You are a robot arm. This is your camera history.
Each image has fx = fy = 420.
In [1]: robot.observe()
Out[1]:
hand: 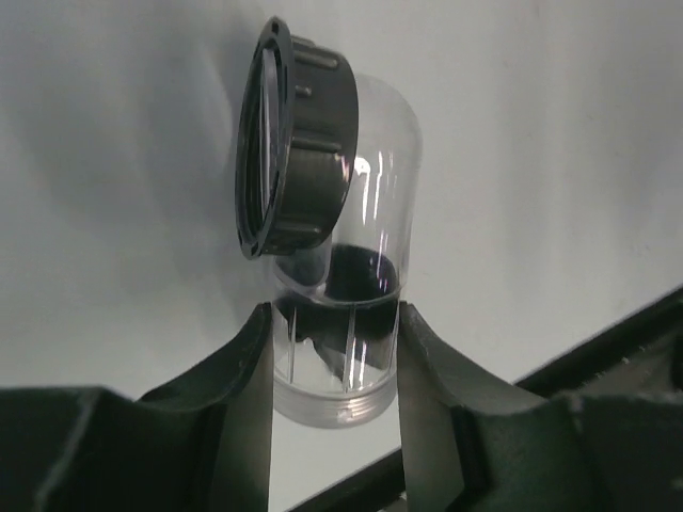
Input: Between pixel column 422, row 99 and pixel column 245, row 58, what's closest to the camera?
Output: Pixel column 245, row 58.
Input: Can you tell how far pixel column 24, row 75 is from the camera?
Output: 12.2 centimeters.
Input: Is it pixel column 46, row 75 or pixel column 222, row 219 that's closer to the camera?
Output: Pixel column 46, row 75.
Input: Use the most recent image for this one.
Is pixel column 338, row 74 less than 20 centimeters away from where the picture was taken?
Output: Yep.
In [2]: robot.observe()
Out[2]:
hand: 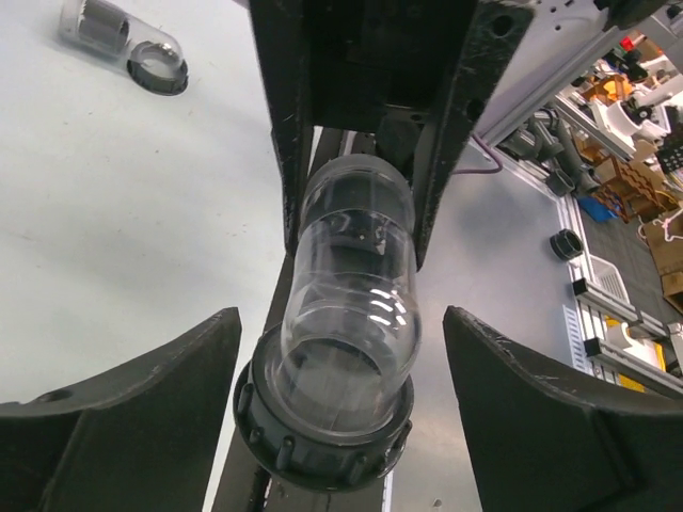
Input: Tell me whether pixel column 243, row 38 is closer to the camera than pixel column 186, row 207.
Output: Nope.
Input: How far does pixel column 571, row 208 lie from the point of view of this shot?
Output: 93.7 centimeters.
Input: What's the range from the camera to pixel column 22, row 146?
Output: 38.0 centimeters.
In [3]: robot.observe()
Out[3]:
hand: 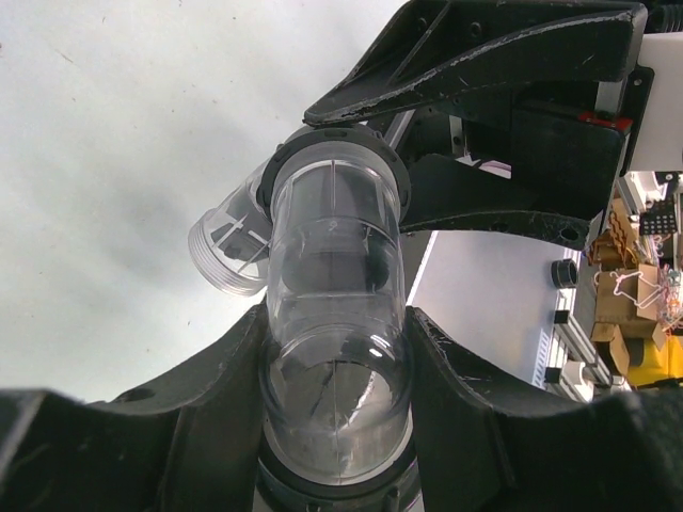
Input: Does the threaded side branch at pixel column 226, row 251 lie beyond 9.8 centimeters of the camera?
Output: Yep.
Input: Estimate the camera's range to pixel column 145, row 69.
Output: 31.8 centimeters.
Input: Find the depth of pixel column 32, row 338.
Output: 24.7 centimeters.
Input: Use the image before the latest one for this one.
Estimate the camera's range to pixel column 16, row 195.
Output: 35.7 centimeters.
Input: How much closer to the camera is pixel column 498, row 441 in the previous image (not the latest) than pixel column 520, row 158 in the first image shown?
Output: 12.1 centimeters.
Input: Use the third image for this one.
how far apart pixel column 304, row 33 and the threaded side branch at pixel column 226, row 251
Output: 32.5 centimeters.
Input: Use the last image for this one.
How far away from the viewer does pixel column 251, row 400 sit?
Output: 10.3 centimeters.
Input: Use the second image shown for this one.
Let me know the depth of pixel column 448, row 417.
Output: 48.5 centimeters.
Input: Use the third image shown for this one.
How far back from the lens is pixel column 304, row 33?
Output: 44.1 centimeters.
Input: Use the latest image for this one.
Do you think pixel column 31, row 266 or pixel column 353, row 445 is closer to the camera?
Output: Pixel column 353, row 445.
